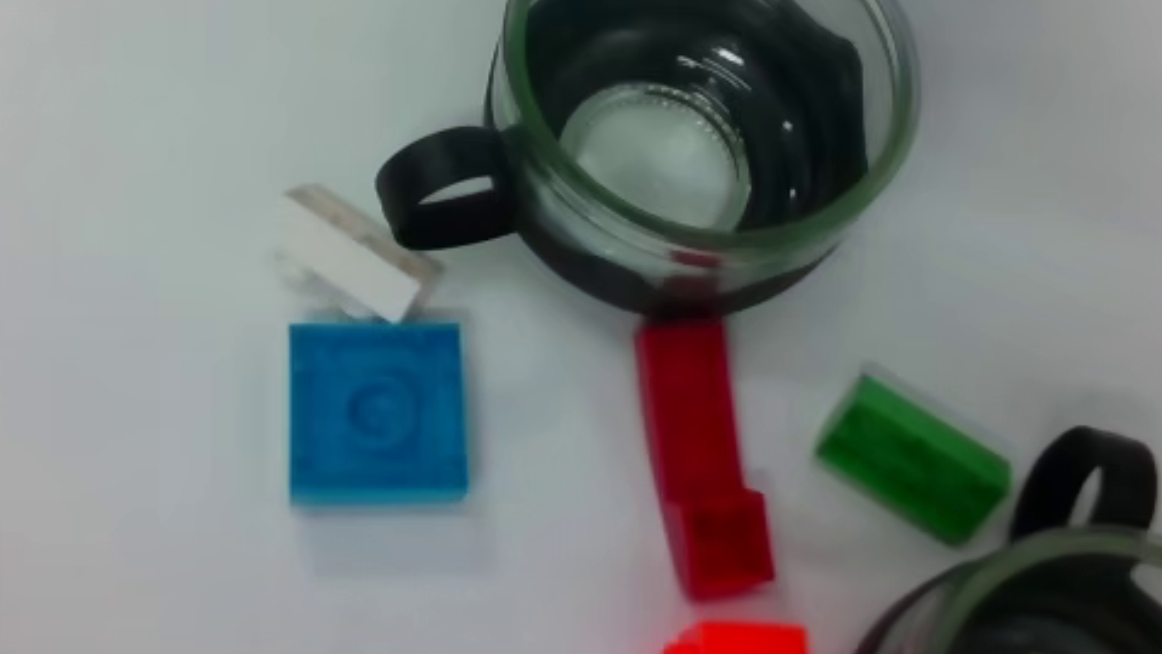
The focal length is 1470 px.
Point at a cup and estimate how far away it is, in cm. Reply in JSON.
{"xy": [703, 86], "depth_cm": 30.9}
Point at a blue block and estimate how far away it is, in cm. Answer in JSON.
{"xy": [375, 387], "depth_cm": 27.5}
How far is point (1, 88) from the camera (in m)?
0.30
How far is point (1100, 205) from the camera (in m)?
0.32
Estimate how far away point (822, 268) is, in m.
0.31
